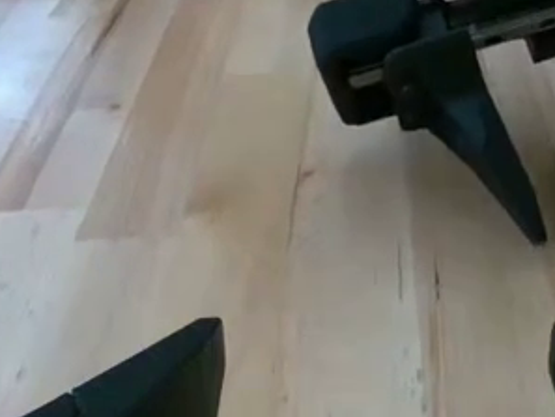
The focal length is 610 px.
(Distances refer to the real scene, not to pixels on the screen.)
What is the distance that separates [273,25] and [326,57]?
155 millimetres

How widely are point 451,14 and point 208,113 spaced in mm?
128

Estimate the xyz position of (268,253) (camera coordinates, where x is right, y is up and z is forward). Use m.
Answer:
(-0.003, -0.017, 0.223)

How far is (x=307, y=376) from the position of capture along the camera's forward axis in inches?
7.15

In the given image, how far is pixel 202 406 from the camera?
95mm

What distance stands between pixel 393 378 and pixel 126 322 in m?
0.09

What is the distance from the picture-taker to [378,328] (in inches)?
7.48

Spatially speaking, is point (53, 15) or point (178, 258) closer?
point (178, 258)

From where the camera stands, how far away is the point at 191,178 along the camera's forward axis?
0.26 m

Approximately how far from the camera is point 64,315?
219 mm

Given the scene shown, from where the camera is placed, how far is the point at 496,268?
198mm

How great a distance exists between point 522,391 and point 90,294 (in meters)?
0.15

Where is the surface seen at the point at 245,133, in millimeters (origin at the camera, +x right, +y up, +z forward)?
(-14, 34, 280)

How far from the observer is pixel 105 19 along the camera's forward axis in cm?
39.5

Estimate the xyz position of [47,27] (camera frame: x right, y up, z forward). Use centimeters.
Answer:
(-14.4, 11.4, 40.2)

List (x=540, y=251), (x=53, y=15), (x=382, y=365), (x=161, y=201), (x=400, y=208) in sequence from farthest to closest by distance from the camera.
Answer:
(x=53, y=15)
(x=161, y=201)
(x=400, y=208)
(x=540, y=251)
(x=382, y=365)

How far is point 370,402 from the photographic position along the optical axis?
0.17 meters

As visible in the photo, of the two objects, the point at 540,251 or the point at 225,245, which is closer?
the point at 540,251

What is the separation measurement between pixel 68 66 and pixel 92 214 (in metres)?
0.14

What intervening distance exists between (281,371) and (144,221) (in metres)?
0.09

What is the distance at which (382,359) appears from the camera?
0.18 metres

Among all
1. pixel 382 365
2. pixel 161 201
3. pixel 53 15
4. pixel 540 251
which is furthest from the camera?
pixel 53 15

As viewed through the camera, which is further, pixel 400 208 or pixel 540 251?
pixel 400 208
